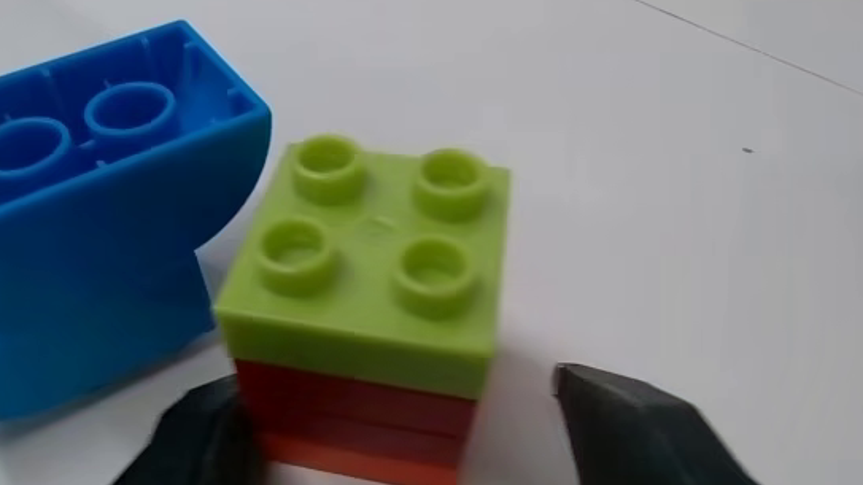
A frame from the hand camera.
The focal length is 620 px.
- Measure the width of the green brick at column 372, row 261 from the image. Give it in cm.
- approx. 3.1cm
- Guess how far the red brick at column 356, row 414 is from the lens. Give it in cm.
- approx. 8.3cm
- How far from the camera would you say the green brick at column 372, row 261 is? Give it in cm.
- approx. 7.7cm
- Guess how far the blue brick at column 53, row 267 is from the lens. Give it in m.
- approx. 0.084m
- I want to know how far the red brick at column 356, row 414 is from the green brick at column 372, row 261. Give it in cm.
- approx. 2.1cm
